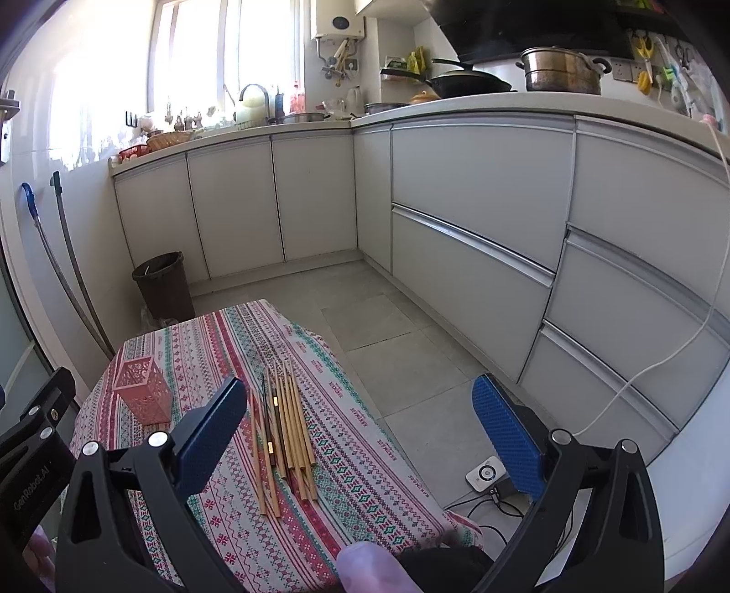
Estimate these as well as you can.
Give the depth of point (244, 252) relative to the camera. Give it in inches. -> Approx. 50.7 in
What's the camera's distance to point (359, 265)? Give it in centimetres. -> Approx. 153.1 cm
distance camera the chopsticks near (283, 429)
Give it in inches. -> Approx. 15.0 in
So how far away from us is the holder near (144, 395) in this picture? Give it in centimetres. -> Approx. 33.4 cm
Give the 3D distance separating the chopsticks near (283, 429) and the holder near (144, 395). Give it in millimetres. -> Approx. 240 mm
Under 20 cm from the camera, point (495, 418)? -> Yes
